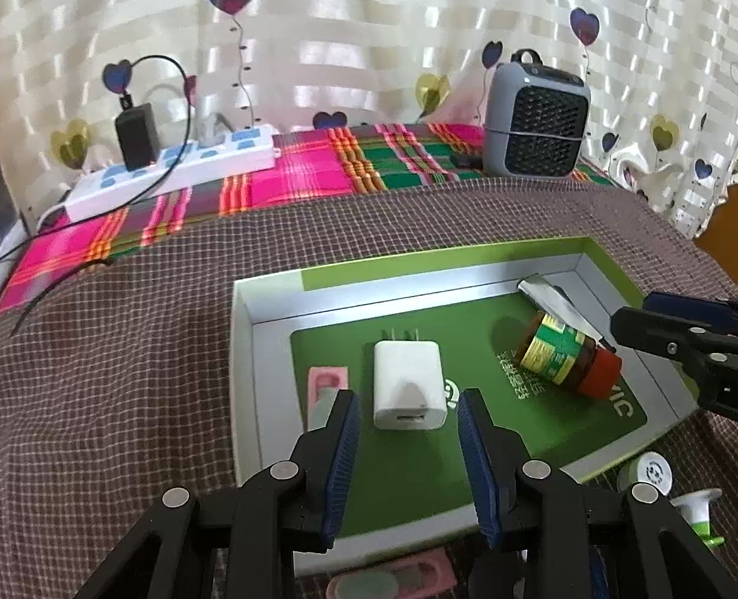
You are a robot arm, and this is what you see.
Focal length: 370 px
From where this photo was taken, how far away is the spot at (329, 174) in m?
It's about 0.348 m away.
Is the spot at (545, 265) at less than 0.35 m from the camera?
Yes.
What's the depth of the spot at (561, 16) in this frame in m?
Depth: 0.365 m.
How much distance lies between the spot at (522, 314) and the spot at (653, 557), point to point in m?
Approximately 0.188 m.
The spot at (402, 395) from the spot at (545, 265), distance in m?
~0.150 m
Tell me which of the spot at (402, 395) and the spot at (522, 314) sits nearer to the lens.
It looks like the spot at (402, 395) is nearer.
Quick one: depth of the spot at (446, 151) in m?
Estimated at 0.407 m.
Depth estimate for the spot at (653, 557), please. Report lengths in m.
It's 0.039 m away.
